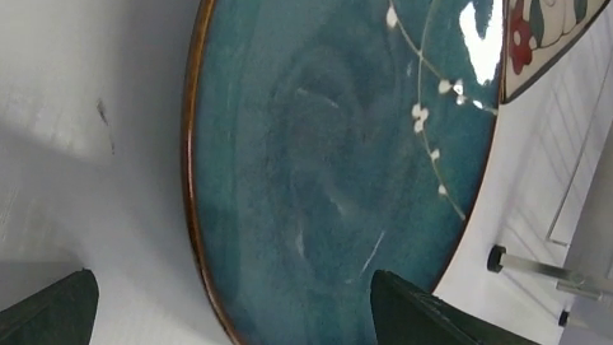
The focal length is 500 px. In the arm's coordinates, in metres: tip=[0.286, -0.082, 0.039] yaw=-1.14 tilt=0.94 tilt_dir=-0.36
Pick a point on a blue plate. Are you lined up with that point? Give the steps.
Blue plate: pixel (342, 84)
Going straight down, the gripper lands at: (217, 277)
Offset right in the picture ≈ 0.082 m
Offset up in the picture ≈ 0.056 m
Picture right, in the arm's axes = (cos(yaw), sin(yaw)) = (cos(-1.14), sin(-1.14)) = (0.418, -0.909)
Picture up, in the arm's axes = (-sin(yaw), cos(yaw)) = (0.909, 0.418)
Move = offset right × picture right + offset up × picture up = 0.082 × (0.418, -0.909) + 0.056 × (0.909, 0.418) = (0.085, -0.051) m
Goal = tip + move = (0.286, -0.082) + (0.085, -0.051) = (0.371, -0.133) m
Distance to move = √(0.085² + (-0.051)²) = 0.099 m
Lined up (within 0.02 m)? 0.099 ≥ 0.02, so no
